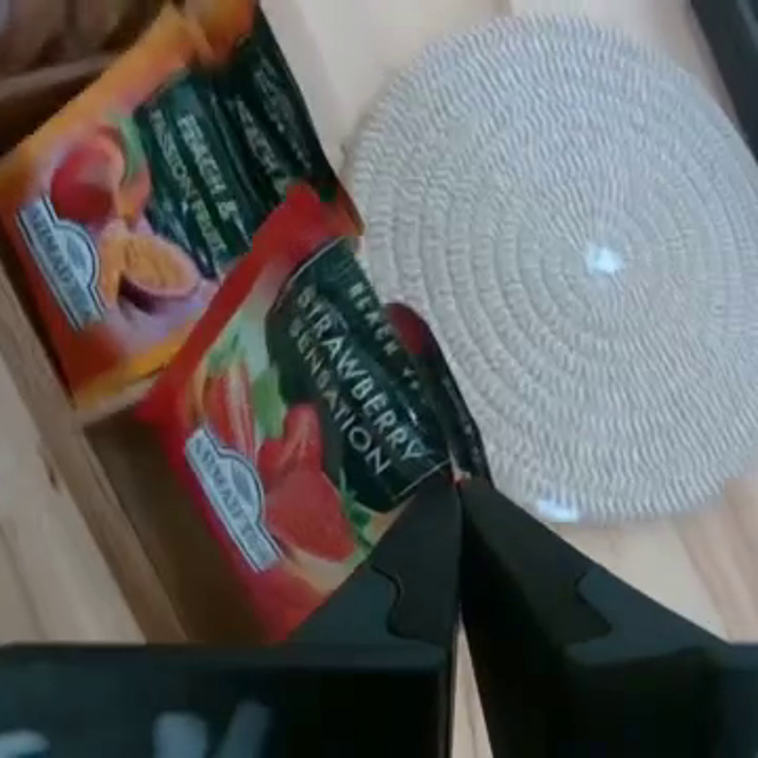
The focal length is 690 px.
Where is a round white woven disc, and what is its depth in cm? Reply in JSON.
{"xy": [577, 234], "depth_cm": 25.3}
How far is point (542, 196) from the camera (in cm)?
25.1
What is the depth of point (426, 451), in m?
0.12
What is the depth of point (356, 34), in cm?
24.5
